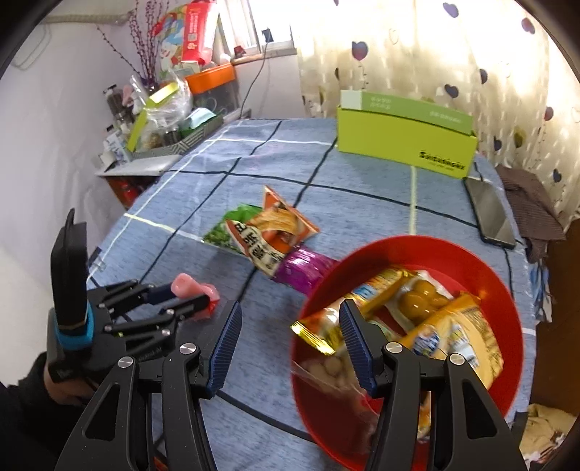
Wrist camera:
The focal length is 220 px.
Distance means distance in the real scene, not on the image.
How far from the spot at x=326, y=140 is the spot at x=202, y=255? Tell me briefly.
Approximately 13.9 inches.
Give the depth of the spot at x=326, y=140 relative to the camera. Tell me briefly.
Roughly 17.5 inches.
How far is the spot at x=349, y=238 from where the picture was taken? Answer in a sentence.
I'd estimate 10.6 inches.
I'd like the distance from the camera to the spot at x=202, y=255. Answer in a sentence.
The depth is 11.3 inches.
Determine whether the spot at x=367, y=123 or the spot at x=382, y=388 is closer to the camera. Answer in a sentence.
The spot at x=382, y=388 is closer.
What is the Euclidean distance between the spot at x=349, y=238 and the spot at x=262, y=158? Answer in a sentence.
It comes to 10.1 inches.
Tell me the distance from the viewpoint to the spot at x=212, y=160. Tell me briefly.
Depth: 17.9 inches.
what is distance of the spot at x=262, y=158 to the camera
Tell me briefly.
Estimated at 16.4 inches.
